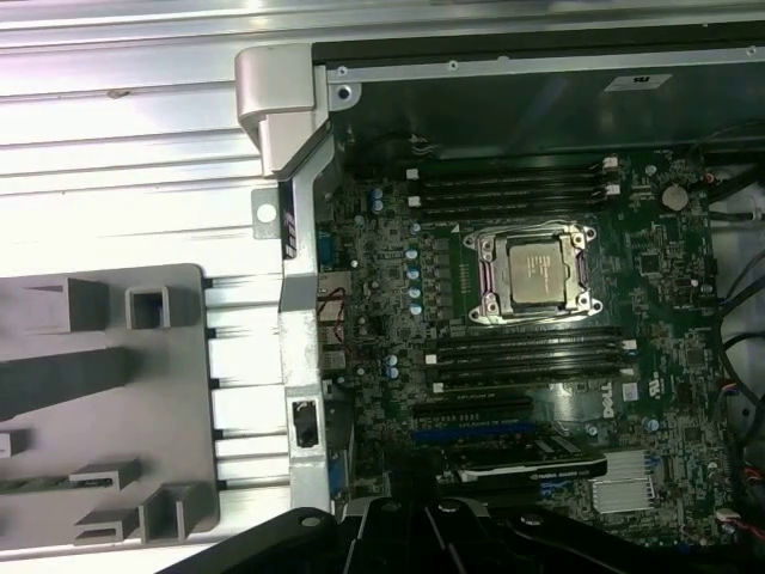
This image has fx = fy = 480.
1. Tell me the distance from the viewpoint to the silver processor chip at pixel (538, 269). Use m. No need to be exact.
Estimated at 0.35 m.
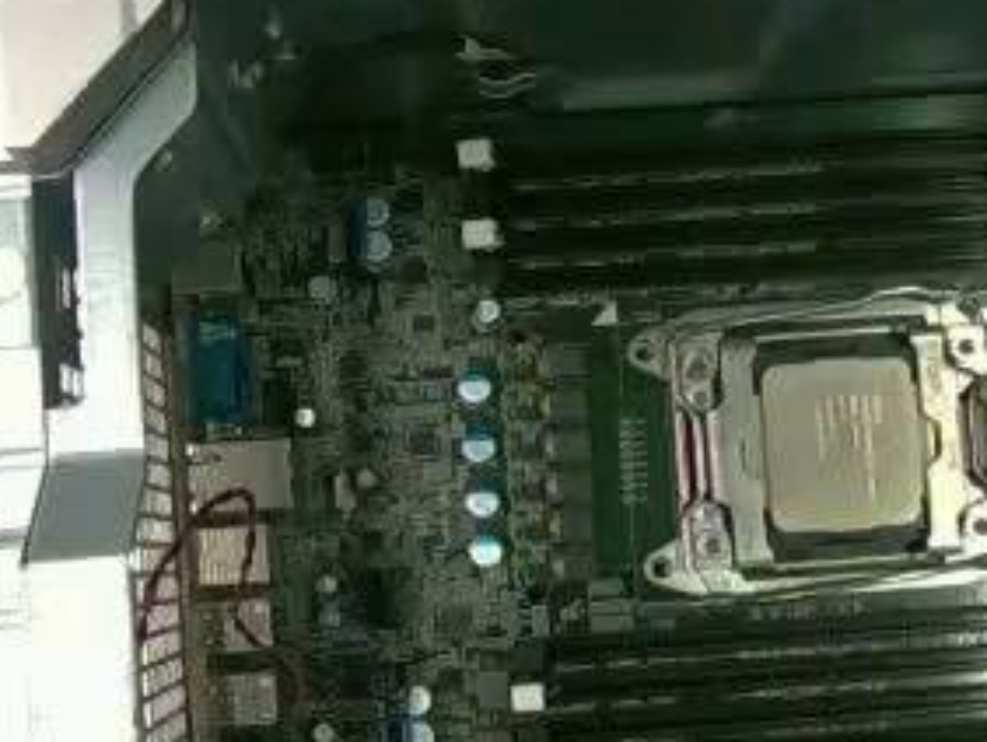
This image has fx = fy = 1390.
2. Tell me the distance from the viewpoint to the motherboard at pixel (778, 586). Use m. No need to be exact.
Estimated at 0.36 m.
